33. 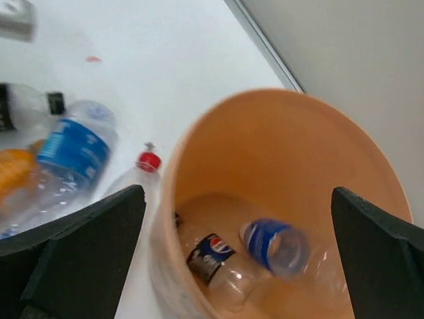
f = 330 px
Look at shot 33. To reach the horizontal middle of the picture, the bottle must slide left.
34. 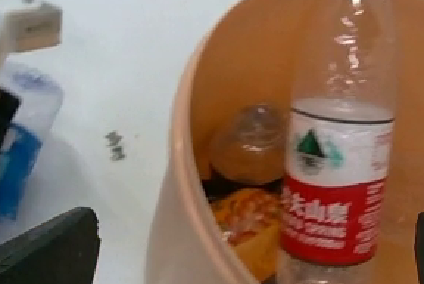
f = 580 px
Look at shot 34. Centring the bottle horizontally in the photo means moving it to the left.
